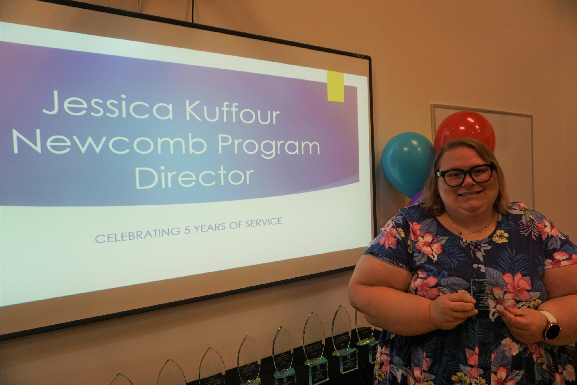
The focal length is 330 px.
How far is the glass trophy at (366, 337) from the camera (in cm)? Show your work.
Edges: (357, 310), (373, 363)
Physical span ≈ 32.5 cm
Span in the image = √((373 − 357)² + (363 − 310)²) = 55 px
Distance = focal length × physical span / span in the image = 330 × 32.5 / 55 = 195.0 cm
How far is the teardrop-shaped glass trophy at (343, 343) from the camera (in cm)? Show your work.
Edges: (338, 306), (352, 370)
Physical span ≈ 35.6 cm
Span in the image = √((352 − 338)² + (370 − 306)²) = 66 px
Distance = focal length × physical span / span in the image = 330 × 35.6 / 66 = 178.0 cm
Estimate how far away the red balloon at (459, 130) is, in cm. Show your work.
Edges: (434, 138), (495, 138)
Physical span ≈ 38.8 cm
Span in the image = 495 − 434 = 61 px
Distance = focal length × physical span / span in the image = 330 × 38.8 / 61 = 209.9 cm
